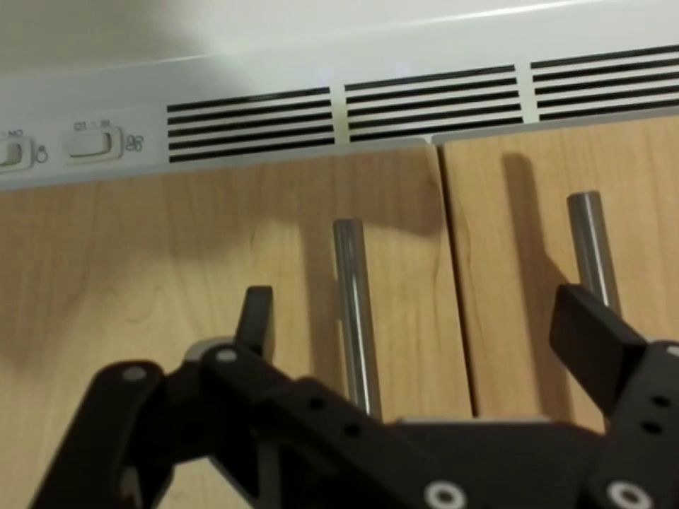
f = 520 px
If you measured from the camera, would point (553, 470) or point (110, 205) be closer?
Point (553, 470).
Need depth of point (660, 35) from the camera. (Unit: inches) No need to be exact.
10 in.
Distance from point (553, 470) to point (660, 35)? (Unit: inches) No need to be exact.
9 in.
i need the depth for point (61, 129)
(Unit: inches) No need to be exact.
10 in.
